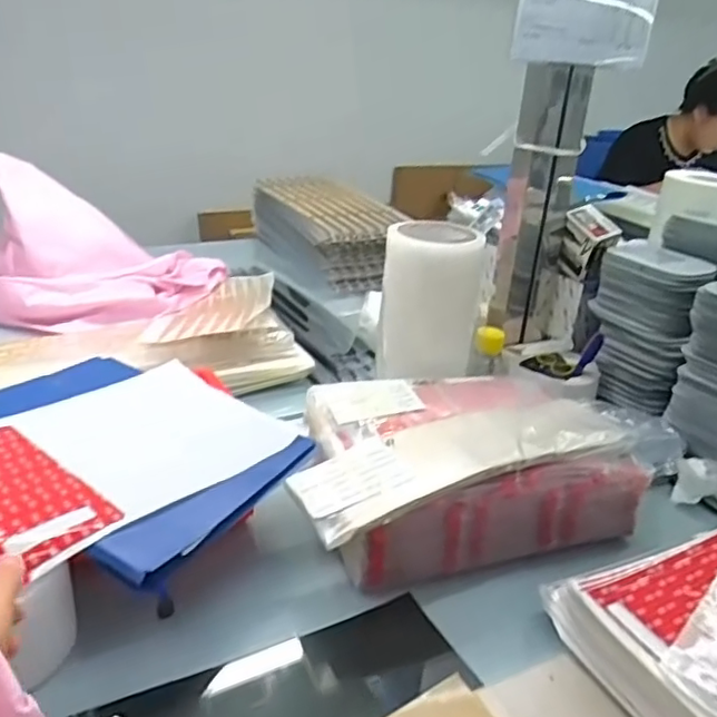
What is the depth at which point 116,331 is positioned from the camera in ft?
3.022

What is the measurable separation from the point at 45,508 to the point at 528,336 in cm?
74.2

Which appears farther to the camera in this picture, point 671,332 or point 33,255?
point 33,255

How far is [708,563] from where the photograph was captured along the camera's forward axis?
0.562 metres

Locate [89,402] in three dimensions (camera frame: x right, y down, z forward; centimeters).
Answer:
(-28.6, 4.7, 70.0)

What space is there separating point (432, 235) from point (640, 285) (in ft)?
0.930

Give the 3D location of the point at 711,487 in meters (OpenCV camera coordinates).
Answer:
(0.401, 0.146, 0.746)

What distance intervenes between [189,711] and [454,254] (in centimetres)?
55.8

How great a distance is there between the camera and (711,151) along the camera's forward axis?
2.154 metres

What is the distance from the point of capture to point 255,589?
66.5 centimetres

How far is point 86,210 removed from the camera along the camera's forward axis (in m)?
1.123

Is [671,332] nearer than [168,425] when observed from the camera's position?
No

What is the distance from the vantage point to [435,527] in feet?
1.952

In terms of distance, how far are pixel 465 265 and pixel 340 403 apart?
23.9cm

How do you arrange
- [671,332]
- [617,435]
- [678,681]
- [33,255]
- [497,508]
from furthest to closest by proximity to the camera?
[33,255], [671,332], [617,435], [497,508], [678,681]

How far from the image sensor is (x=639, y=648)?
0.469 metres

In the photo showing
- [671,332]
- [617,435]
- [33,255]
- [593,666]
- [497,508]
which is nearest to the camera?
[593,666]

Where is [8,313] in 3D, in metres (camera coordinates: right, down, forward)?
(-0.553, -0.071, 1.038)

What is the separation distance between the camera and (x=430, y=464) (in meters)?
0.589

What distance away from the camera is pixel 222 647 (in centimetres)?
64.0

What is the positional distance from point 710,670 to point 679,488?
1.041 ft

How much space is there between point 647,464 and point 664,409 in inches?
8.71
